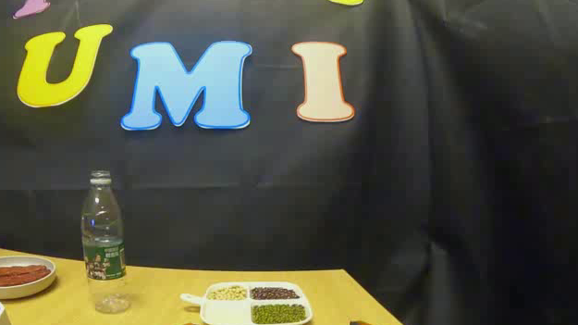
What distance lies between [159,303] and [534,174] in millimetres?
747

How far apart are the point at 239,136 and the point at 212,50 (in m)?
0.291

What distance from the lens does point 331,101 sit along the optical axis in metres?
0.798

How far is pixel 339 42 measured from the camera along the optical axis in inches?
32.51

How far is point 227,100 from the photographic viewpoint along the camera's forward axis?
0.752 m

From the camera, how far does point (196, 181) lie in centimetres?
71.7

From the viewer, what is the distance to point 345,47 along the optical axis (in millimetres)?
826

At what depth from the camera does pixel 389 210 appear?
2.546 ft

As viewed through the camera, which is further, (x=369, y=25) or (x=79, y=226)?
(x=369, y=25)

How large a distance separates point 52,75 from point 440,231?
1218 millimetres

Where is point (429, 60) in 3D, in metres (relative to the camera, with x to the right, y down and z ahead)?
(0.415, -0.366, 0.799)

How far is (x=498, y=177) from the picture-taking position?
0.570 metres

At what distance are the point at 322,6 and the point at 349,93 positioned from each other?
1.144 ft

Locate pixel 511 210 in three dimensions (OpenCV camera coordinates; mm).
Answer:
(484, 95, 522)

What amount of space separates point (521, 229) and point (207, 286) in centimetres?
64.4

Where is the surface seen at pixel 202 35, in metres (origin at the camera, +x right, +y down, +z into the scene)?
(-0.235, -0.415, 0.760)

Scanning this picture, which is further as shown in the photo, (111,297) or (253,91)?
(253,91)

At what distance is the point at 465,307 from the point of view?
572 millimetres

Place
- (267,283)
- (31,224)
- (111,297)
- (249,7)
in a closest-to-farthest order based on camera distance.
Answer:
(111,297) < (267,283) < (31,224) < (249,7)

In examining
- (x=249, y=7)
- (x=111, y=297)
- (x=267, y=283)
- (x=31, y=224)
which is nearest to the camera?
(x=111, y=297)

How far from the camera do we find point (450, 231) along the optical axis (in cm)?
68.2

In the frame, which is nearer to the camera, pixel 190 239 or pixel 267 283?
pixel 267 283

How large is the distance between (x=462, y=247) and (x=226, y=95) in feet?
2.412
